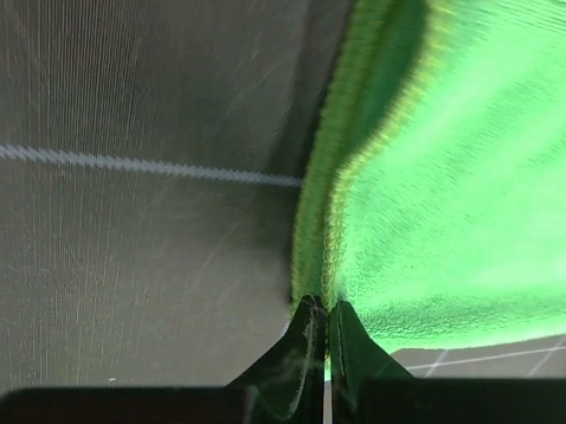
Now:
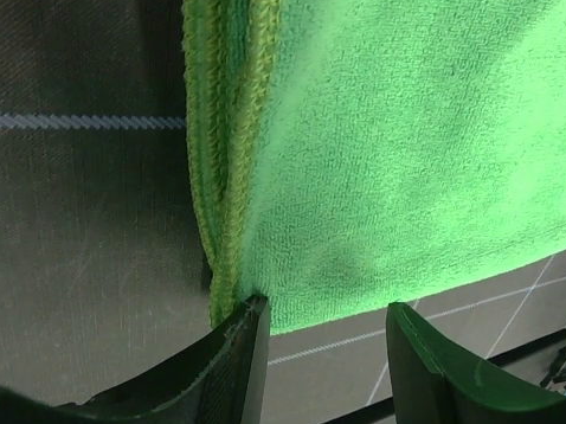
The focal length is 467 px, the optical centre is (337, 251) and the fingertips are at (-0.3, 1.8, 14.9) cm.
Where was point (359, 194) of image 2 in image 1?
[428, 254]
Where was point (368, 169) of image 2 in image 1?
[441, 234]
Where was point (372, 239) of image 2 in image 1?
[425, 291]
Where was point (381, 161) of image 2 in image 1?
[453, 229]
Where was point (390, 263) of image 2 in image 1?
[439, 313]
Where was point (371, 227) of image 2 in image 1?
[427, 282]
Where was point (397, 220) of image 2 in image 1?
[450, 280]
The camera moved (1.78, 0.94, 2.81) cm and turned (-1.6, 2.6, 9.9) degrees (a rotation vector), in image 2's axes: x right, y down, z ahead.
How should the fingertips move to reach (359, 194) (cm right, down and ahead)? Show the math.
Match in image 1: (428, 254)
Lens distortion: small
Corrected for the turn = (428, 254) rotated by (1.6, -2.6, -9.9) degrees = (404, 227)
Disparity in x = 404 - 359 = 45 px
Pixels from centre = 404 - 337 = 67 px
Depth = (focal length * move right - pixels from centre * move ahead) / disparity = (467 * 1.78 - 67 * 2.81) / 45 = (831.26 - 188.27) / 45 = 642.99 / 45 = 14.3 cm
Right of the camera = (x - centre x) * depth / focal length = (359 - 337) * 14.3 / 467 = 0.7 cm
Down from the camera = (y - centre y) * depth / focal length = (194 - 251) * 14.3 / 467 = -1.7 cm
From the fingertips = (right, down, depth) - fingertips = (0.7, -1.7, 14.3) - (-0.3, 1.8, 14.9) = (1.0, -3.5, -0.6) cm
Would closing now pinch that exact spot? no
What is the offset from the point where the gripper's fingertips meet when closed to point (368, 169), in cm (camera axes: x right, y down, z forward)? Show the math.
Match in image 1: (441, 234)
Lens distortion: small
Corrected for the turn = (441, 234) rotated by (1.6, -2.6, -9.9) degrees = (414, 205)
Disparity in x = 414 - 368 = 46 px
Pixels from centre = 414 - 337 = 77 px
Depth = (focal length * move right - pixels from centre * move ahead) / disparity = (467 * 1.78 - 77 * 2.81) / 46 = (831.26 - 216.37) / 46 = 614.89 / 46 = 13.4 cm
Right of the camera = (x - centre x) * depth / focal length = (368 - 337) * 13.4 / 467 = 0.9 cm
Down from the camera = (y - centre y) * depth / focal length = (169 - 251) * 13.4 / 467 = -2.4 cm
From the fingertips = (right, down, depth) - fingertips = (0.9, -2.4, 13.4) - (-0.3, 1.8, 14.9) = (1.2, -4.2, -1.5) cm
Would closing now pinch that exact spot? no
